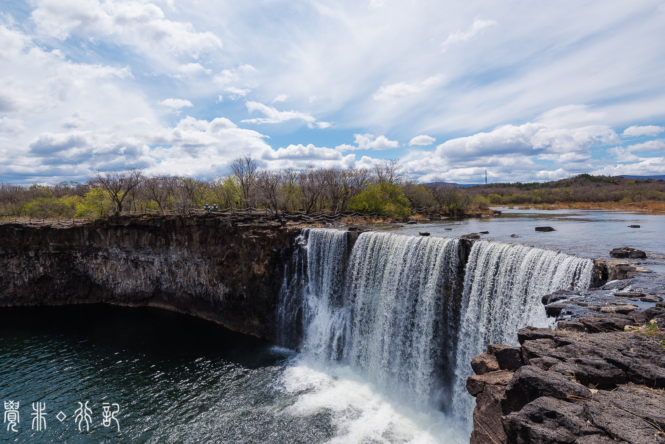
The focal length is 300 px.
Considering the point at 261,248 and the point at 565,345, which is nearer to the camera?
the point at 565,345

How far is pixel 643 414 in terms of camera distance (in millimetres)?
4141

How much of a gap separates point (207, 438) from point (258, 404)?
2833 millimetres

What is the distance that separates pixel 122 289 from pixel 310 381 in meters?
27.9

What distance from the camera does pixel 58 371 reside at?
65.6 feet

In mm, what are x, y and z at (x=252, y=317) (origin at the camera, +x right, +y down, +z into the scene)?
(-7024, 8348, 26109)

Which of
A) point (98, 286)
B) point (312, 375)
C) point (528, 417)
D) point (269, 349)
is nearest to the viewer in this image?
point (528, 417)

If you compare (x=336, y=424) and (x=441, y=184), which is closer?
(x=336, y=424)

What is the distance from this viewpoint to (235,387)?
58.0 feet

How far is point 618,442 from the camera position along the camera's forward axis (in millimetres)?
3842

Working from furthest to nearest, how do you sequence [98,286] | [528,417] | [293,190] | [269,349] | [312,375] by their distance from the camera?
1. [293,190]
2. [98,286]
3. [269,349]
4. [312,375]
5. [528,417]

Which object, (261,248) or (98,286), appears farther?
(98,286)

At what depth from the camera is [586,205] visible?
60469 mm

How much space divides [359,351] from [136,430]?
1240cm

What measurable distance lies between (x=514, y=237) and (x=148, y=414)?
81.4 ft

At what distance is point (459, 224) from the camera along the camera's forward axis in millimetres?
32906

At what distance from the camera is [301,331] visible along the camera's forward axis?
917 inches

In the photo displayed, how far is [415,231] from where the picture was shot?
24.8 m

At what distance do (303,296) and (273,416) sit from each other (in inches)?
383

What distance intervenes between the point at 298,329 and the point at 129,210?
122ft

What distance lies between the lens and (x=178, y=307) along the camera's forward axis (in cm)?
3161

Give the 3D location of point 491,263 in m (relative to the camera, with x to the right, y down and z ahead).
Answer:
(7.54, 1.95, 14.16)

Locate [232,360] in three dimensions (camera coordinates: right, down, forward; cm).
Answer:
(-705, 979, 2108)
